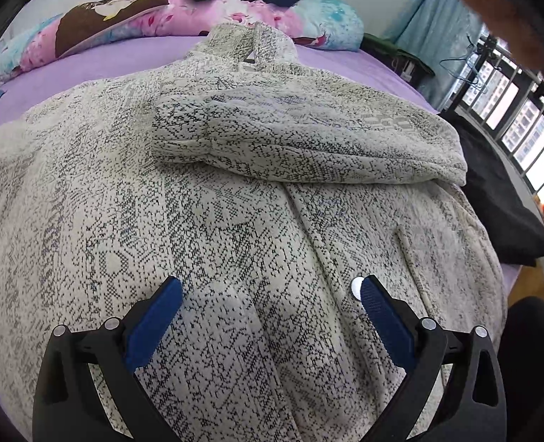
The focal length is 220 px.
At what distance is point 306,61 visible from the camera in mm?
499

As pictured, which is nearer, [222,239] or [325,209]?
[222,239]

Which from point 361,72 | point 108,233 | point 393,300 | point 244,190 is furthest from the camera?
point 361,72

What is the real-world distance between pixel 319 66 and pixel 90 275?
26.40 inches

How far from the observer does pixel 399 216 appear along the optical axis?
0.521 ft

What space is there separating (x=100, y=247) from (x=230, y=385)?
10.2cm

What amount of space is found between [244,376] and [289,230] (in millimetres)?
85

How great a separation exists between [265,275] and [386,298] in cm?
6.2

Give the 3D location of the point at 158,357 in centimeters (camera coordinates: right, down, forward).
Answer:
(-5.3, 6.4, 7.7)

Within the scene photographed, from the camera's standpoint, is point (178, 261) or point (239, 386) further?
point (178, 261)

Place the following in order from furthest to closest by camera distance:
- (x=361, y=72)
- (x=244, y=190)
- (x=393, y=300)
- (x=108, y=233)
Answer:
(x=361, y=72)
(x=244, y=190)
(x=108, y=233)
(x=393, y=300)

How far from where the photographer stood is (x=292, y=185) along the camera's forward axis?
145 millimetres

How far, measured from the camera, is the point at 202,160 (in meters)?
0.133

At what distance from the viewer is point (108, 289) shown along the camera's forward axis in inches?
3.38

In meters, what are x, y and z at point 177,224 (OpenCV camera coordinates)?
(-0.054, 0.002, 0.117)

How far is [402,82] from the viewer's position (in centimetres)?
63.2

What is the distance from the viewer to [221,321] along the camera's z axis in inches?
3.77

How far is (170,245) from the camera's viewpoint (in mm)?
109

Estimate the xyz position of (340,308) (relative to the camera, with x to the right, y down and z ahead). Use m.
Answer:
(0.038, 0.048, 0.109)

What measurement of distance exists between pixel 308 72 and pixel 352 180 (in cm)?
23.6

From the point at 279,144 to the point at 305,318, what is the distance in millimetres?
102

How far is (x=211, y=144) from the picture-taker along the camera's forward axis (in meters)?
0.124

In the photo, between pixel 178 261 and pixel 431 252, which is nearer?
pixel 178 261
